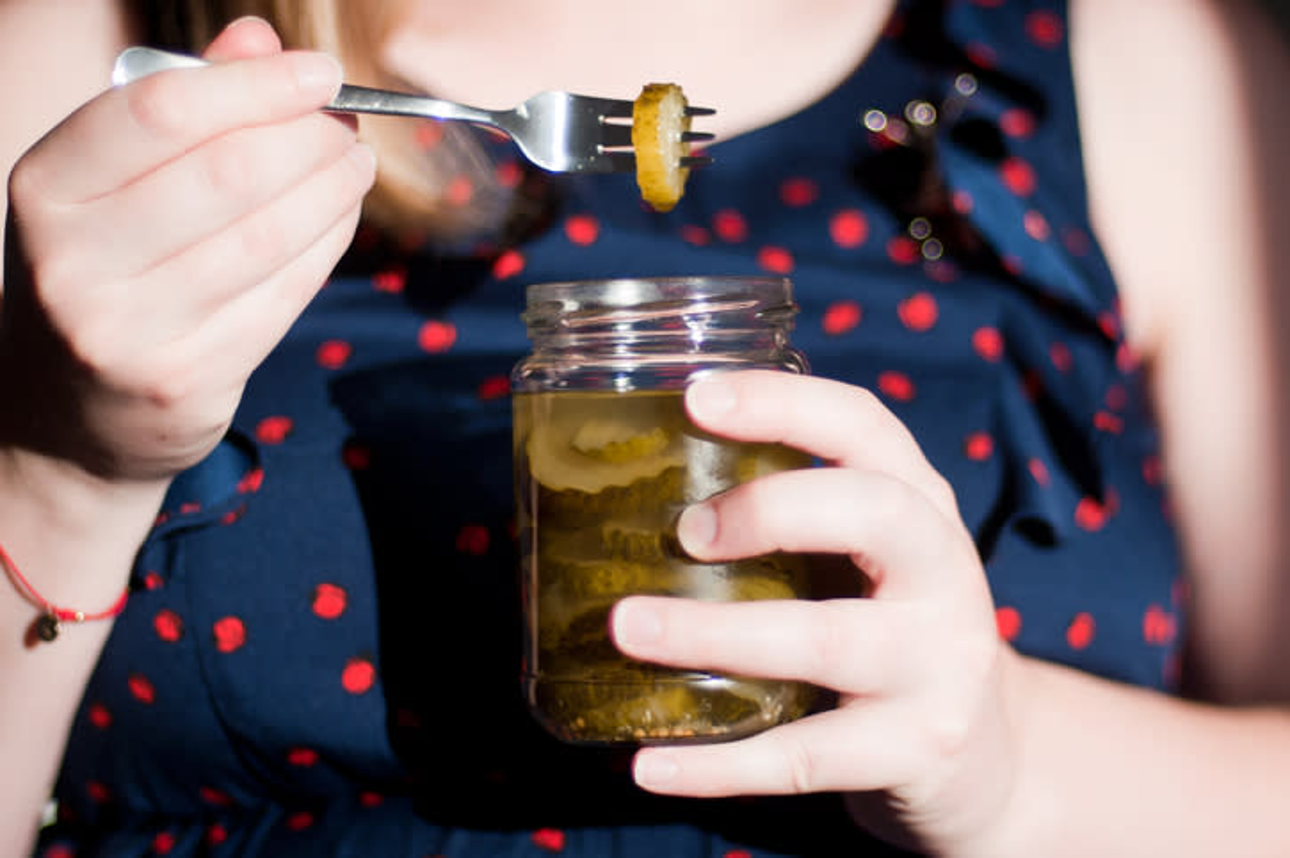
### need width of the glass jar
around 68 mm

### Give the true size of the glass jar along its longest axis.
around 109 mm

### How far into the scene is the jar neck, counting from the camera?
around 411 mm

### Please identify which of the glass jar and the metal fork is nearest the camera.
the glass jar

